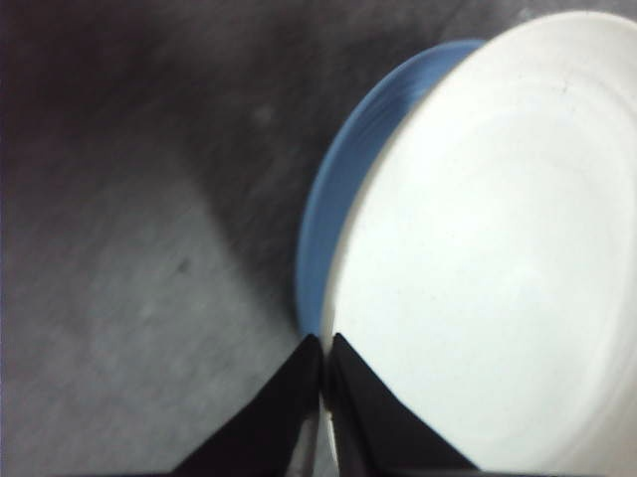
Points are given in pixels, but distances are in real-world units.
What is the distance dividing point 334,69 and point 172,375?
15.1 cm

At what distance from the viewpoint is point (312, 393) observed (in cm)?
9.7

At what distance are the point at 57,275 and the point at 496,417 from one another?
183mm

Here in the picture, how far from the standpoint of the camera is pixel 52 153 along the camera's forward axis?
0.156 metres

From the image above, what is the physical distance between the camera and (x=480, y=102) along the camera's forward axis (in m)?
0.147

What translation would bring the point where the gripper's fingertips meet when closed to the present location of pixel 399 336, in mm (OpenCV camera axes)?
(24, 4, 33)

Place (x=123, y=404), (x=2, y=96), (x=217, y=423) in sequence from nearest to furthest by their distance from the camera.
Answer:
(x=2, y=96), (x=123, y=404), (x=217, y=423)

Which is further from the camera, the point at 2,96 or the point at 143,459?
the point at 143,459

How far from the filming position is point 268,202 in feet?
0.653

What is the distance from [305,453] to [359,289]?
57 millimetres

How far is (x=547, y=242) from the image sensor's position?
0.191m

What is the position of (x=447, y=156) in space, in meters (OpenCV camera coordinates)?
(0.040, -0.027, 0.150)

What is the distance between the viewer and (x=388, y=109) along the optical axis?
203 millimetres

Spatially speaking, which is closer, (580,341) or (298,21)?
(298,21)

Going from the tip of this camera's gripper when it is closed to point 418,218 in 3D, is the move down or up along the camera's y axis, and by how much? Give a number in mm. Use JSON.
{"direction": "up", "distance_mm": 37}

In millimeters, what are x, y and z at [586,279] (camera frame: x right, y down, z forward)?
(120, 19, 209)

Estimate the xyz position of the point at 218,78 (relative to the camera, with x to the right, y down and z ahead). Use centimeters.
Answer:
(-4.3, -6.4, 18.1)

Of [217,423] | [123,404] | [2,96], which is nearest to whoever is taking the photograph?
[2,96]

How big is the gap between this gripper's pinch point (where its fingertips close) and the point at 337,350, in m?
0.013

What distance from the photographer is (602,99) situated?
0.176m

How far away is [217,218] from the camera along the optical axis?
0.189 meters

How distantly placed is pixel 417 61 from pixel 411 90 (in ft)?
0.043

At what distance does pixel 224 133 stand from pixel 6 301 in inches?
3.88

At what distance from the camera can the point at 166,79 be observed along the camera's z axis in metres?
0.171

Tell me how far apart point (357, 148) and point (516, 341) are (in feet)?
0.349

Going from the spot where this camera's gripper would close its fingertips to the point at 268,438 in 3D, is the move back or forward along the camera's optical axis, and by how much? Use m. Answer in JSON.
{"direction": "back", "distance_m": 0.048}
